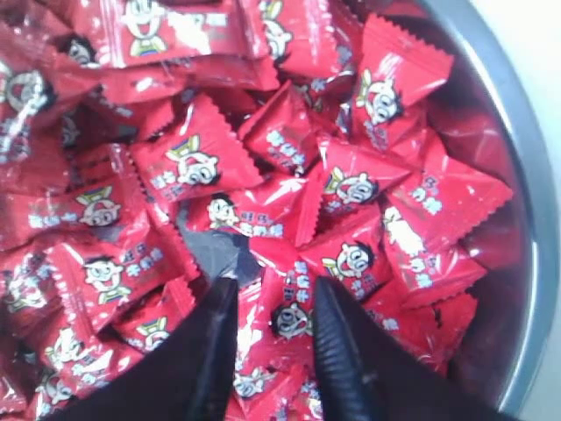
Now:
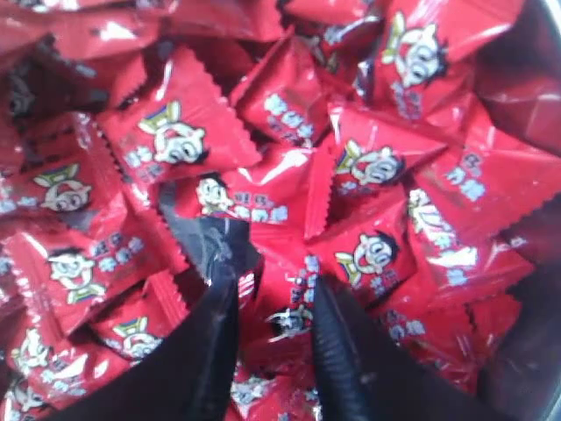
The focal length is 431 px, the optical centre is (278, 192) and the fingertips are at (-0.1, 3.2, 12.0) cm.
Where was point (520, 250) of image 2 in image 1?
[475, 257]
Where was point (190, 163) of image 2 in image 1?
[206, 184]
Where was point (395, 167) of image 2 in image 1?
[371, 188]
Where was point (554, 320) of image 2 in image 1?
[505, 314]
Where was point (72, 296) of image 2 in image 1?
[102, 298]
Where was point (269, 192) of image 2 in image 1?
[269, 211]
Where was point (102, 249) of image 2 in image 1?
[129, 257]
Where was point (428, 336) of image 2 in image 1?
[401, 332]
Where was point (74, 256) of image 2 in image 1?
[105, 263]
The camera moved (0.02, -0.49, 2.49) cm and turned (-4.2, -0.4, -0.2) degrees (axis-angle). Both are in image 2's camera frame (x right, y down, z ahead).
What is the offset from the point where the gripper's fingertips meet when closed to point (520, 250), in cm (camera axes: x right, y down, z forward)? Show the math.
In image 1: (475, 257)
Lens distortion: small
With the camera's turn undone = (475, 257) rotated by (4.2, 0.4, 0.2) degrees = (477, 226)
Disparity in x = 477 − 520 = -43 px
Pixels from centre = 477 − 278 = 199 px
Depth = (focal length × move right − pixels from centre × move ahead) ÷ disparity = (431 × 0.02 − 199 × 2.49) ÷ (-43) = (8.62 − 495.51) ÷ (-43) = -486.89 ÷ (-43) = 11.3 cm
Right of the camera = (x − centre x) × depth ÷ focal length = (520 − 278) × 11.3 ÷ 431 = 6.3 cm
Down from the camera = (y − centre y) × depth ÷ focal length = (250 − 192) × 11.3 ÷ 431 = 1.5 cm
From the fingertips = (right, down, depth) − fingertips = (6.3, 1.5, 11.3) − (-0.1, 3.2, 12.0) = (6.4, -1.7, -0.7) cm
Would the fingertips close on that exact spot? no
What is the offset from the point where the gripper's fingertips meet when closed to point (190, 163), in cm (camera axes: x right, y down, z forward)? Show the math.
In image 1: (206, 184)
Lens distortion: small
With the camera's turn undone = (206, 184) rotated by (4.2, 0.4, 0.2) degrees = (209, 152)
Disparity in x = 209 − 190 = 19 px
Pixels from centre = 209 − 278 = -69 px
Depth = (focal length × move right − pixels from centre × move ahead) ÷ disparity = (431 × 0.02 − (-69) × 2.49) ÷ 19 = (8.62 − (-171.81)) ÷ 19 = 180.43 ÷ 19 = 9.5 cm
Right of the camera = (x − centre x) × depth ÷ focal length = (190 − 278) × 9.5 ÷ 431 = -1.9 cm
Down from the camera = (y − centre y) × depth ÷ focal length = (163 − 192) × 9.5 ÷ 431 = -0.6 cm
From the fingertips = (right, down, depth) − fingertips = (-1.9, -0.6, 9.5) − (-0.1, 3.2, 12.0) = (-1.8, -3.8, -2.5) cm
Would the fingertips close on that exact spot? no
